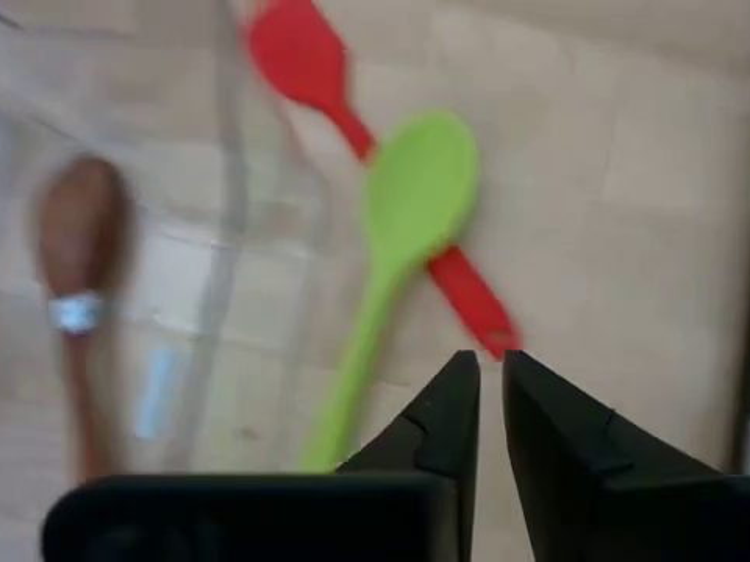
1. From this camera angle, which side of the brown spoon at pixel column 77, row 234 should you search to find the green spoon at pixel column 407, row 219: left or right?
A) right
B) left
A
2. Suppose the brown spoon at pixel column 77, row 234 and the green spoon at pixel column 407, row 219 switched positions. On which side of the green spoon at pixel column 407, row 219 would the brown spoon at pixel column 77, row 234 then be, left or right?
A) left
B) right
B
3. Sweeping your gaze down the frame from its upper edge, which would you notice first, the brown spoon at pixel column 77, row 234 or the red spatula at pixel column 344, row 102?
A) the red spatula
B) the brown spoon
A
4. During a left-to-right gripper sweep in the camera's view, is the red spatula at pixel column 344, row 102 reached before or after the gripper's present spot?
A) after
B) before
B
